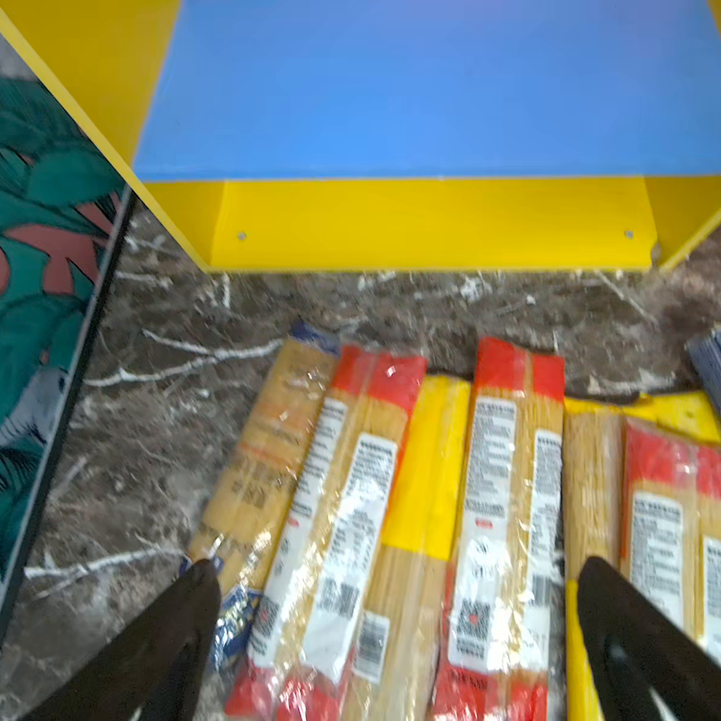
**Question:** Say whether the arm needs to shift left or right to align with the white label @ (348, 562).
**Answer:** For alignment with the white label @ (348, 562), the direction of travel is left.

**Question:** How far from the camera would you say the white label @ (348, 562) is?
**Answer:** Relative to the camera, the white label @ (348, 562) sits at a depth of 30.7 cm.

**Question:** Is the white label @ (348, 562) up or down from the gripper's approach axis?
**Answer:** In the gripper frame, pointing straight at the white label @ (348, 562) requires the gripper to move down.

